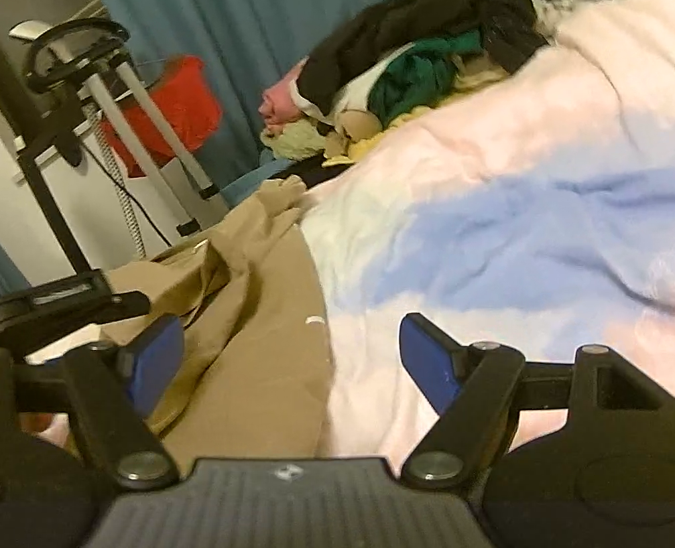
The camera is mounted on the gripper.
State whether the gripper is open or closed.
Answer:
Open, holding nothing
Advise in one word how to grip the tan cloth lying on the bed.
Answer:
Gently
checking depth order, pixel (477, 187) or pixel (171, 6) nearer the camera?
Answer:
pixel (477, 187)
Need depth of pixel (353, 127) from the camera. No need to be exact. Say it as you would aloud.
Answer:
one hundred nine centimetres
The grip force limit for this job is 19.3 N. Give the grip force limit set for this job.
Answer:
19.3 N
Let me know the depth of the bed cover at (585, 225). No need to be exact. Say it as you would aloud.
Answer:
thirty centimetres
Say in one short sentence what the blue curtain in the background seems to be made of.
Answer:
It seems to be made of fabric.
